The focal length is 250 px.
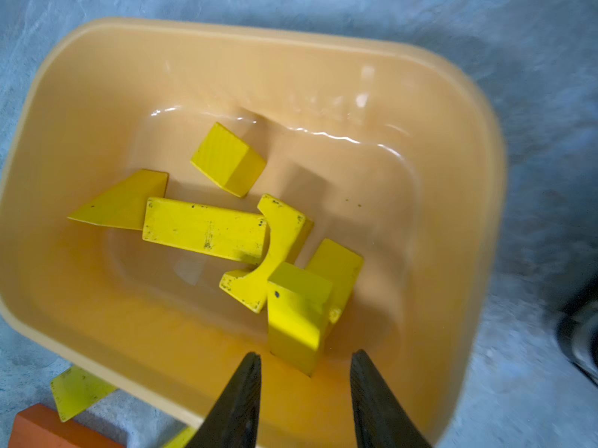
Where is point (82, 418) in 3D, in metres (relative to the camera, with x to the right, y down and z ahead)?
(-0.157, 0.132, 0.183)

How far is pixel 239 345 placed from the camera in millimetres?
154

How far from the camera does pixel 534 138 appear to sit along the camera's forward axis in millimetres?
149

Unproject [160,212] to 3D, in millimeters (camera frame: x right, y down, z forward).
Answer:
(-90, -7, 163)

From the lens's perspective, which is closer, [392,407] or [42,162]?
[392,407]

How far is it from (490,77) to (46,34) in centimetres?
36.1

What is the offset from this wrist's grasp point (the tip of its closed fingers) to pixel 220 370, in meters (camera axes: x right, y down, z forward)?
(-0.040, 0.020, 0.033)

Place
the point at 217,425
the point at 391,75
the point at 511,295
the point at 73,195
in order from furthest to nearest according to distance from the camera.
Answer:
1. the point at 73,195
2. the point at 511,295
3. the point at 391,75
4. the point at 217,425

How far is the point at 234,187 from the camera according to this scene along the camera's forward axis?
157 mm

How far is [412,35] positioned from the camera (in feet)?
0.545

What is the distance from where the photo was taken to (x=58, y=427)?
18.1 centimetres

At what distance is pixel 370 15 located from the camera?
0.565ft

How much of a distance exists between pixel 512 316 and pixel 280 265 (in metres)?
0.133

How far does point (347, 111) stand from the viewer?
0.151 metres

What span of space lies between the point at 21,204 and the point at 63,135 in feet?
0.157

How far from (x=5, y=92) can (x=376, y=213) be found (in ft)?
1.114

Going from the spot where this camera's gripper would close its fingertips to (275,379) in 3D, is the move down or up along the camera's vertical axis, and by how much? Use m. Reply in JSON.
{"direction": "down", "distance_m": 0.026}

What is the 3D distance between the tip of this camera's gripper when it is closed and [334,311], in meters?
0.050

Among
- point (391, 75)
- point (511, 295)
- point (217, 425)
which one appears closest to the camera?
point (217, 425)

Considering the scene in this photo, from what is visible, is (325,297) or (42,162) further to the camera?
(42,162)

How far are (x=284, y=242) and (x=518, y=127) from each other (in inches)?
6.04

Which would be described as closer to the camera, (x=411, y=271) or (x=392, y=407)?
(x=392, y=407)

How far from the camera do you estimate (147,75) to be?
0.567 feet

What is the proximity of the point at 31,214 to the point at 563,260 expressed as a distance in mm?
312

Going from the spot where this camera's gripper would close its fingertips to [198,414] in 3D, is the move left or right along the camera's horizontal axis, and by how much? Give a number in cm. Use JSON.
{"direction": "left", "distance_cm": 4.2}

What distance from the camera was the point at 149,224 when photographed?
16.5cm

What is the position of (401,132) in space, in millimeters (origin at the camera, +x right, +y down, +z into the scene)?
(60, -50, 148)
